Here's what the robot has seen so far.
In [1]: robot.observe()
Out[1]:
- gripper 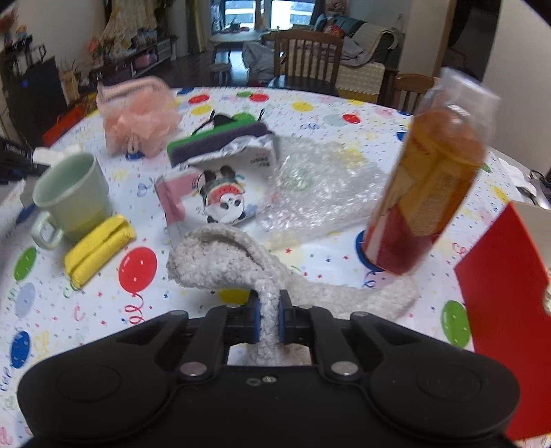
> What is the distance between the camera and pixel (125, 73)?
241.1 cm.
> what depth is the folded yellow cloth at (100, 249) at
22.0 cm.
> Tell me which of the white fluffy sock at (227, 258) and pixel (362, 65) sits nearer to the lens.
The white fluffy sock at (227, 258).
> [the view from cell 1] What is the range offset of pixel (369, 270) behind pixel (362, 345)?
16.5 cm.
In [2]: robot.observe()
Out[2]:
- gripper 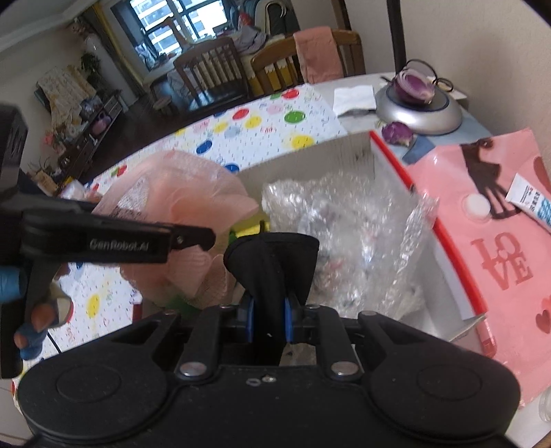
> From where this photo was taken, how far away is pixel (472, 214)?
24.3 cm.
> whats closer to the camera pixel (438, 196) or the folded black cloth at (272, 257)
The folded black cloth at (272, 257).
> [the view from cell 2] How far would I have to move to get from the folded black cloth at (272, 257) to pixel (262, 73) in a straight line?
97.2 cm.
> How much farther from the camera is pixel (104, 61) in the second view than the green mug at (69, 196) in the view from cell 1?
292.2 cm.
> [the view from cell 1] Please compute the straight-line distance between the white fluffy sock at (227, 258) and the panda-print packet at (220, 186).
11.8 cm.
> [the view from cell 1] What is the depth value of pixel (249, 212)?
25.7 cm.
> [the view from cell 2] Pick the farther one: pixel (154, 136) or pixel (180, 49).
Pixel (180, 49).
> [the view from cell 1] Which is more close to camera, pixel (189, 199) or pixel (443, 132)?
Pixel (443, 132).
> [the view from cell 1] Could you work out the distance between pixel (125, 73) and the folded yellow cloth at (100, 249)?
346.4 cm.
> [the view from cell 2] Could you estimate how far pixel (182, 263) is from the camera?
17.4 cm.
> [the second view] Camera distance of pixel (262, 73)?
85.9 cm.
